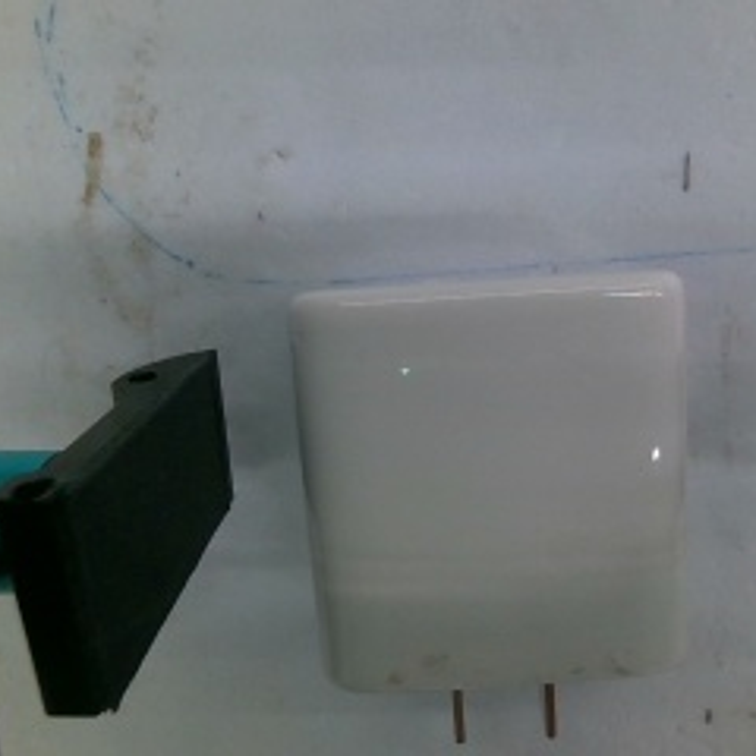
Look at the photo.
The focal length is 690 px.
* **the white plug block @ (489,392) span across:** 4 centimetres.
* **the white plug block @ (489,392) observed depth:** 8 centimetres.
